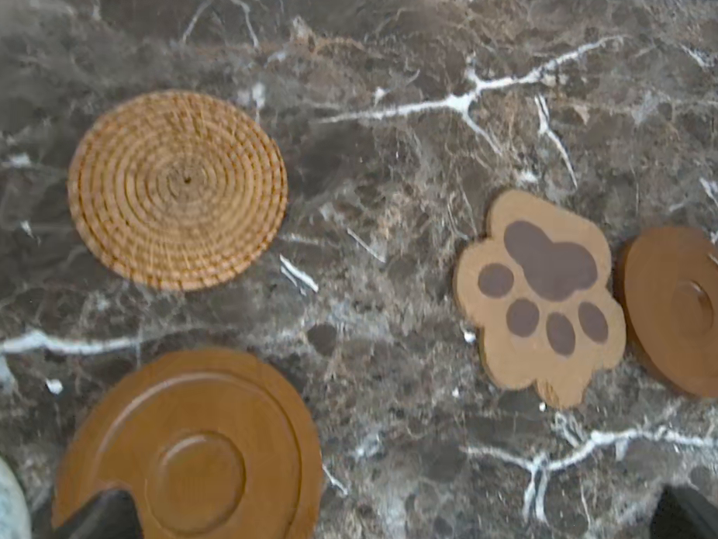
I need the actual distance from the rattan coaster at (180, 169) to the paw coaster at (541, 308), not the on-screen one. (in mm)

approx. 219 millimetres

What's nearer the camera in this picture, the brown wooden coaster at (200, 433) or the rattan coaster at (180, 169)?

the brown wooden coaster

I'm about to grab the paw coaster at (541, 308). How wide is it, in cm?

approx. 11.9 centimetres

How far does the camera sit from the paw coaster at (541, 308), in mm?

approx. 317 millimetres

